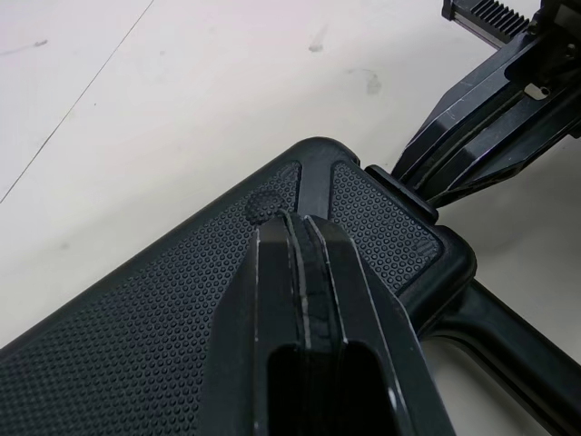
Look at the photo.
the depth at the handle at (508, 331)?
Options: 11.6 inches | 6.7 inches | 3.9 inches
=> 3.9 inches
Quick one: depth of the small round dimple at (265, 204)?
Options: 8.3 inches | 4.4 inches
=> 4.4 inches
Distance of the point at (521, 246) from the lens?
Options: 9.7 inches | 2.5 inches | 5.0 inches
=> 5.0 inches
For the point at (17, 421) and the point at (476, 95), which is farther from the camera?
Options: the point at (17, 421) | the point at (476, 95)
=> the point at (476, 95)
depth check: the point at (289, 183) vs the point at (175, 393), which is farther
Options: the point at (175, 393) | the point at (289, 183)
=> the point at (289, 183)
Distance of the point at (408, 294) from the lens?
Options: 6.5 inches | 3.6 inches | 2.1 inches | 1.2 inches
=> 3.6 inches
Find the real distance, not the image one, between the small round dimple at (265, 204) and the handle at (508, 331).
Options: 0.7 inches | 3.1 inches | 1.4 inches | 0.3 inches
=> 3.1 inches
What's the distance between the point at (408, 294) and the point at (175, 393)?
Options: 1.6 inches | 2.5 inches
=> 2.5 inches
